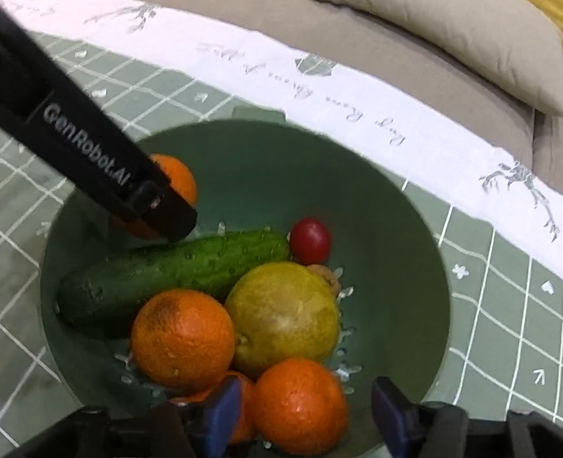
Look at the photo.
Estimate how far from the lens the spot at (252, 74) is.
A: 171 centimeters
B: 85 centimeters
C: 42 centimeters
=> C
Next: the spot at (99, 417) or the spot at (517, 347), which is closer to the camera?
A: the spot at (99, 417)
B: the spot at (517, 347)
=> A
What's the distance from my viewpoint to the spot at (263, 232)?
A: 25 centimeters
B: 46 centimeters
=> A
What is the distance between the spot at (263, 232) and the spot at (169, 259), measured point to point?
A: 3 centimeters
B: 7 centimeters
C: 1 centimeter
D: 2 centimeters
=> B
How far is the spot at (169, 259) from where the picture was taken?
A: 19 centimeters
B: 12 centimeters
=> A
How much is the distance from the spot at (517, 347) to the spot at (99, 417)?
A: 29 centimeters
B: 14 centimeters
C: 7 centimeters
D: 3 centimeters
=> A
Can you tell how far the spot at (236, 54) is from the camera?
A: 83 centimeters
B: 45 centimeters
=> B
